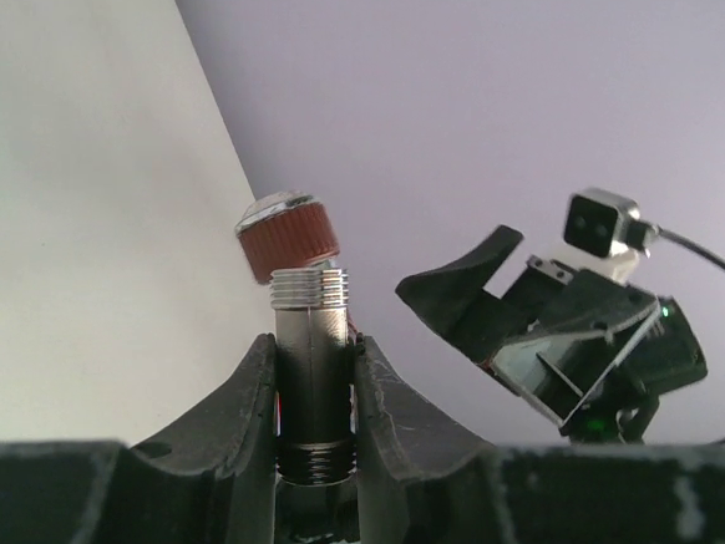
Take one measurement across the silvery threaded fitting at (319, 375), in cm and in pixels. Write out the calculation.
Actual size ≈ 1.5 cm
Edges: (277, 377), (351, 374)
Size in pixels = sqrt((351 - 277)^2 + (377 - 374)^2) = 74 px
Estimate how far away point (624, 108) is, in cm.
70.9
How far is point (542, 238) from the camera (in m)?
0.773
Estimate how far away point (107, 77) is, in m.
0.596
